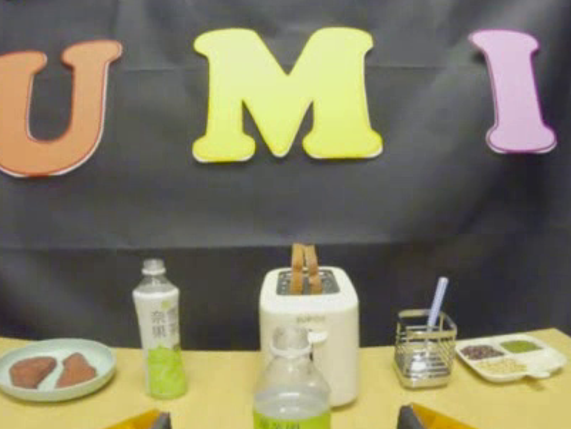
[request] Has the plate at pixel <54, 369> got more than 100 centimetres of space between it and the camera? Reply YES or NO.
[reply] NO
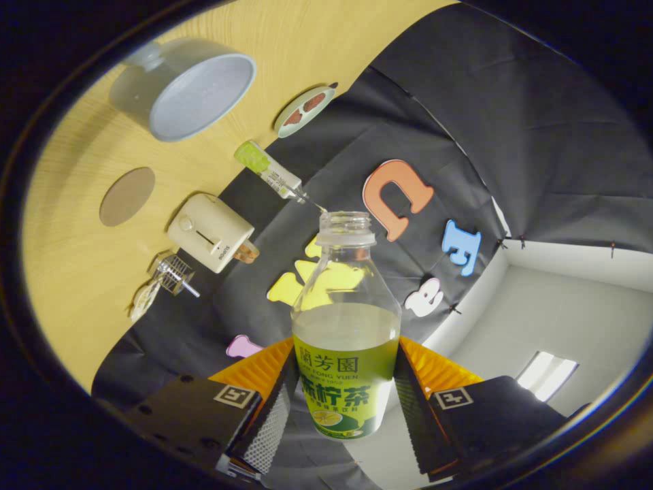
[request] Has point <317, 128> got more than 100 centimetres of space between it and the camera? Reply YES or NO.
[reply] NO
